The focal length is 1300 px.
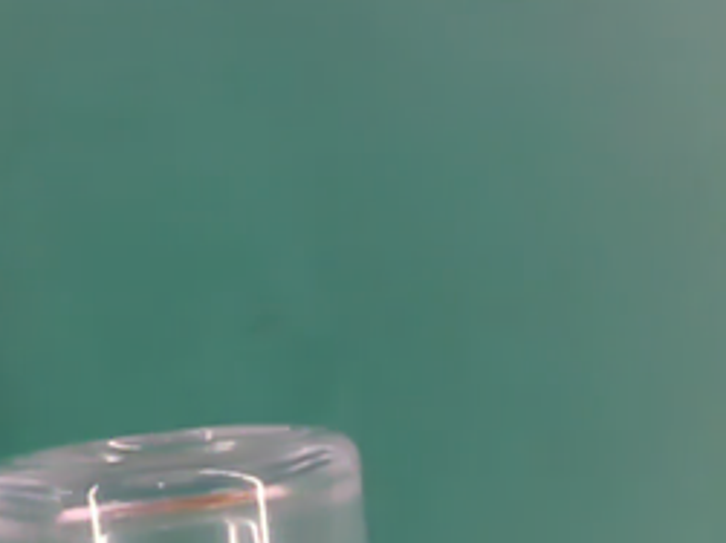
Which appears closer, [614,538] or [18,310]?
[18,310]

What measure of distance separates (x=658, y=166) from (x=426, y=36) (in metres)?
0.08

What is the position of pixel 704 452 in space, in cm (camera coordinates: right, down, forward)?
(10.2, 5.5, 40.5)

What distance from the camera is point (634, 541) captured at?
0.40m

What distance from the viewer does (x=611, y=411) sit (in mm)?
396

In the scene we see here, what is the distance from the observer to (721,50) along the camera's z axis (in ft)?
1.32

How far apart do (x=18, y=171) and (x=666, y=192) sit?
188 mm

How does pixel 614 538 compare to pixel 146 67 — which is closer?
pixel 146 67

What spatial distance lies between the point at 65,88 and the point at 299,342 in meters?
0.10

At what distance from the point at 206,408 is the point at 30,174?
0.08m

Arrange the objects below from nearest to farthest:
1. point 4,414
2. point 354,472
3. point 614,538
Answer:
point 4,414 → point 354,472 → point 614,538

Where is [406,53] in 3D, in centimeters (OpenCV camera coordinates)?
(1.2, -6.1, 37.6)

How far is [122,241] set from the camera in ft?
1.16

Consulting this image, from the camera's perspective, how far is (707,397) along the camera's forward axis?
1.327ft

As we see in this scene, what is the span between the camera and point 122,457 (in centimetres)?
34.6

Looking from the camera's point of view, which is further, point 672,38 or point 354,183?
point 672,38

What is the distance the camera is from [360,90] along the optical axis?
0.37 m

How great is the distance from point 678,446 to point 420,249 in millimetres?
100

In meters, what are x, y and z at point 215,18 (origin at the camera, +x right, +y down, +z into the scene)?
(-0.040, -0.069, 0.360)

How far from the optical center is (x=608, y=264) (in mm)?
395

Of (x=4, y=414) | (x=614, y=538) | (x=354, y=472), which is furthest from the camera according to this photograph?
(x=614, y=538)

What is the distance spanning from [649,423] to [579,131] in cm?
8.9

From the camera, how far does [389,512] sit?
37.7 cm
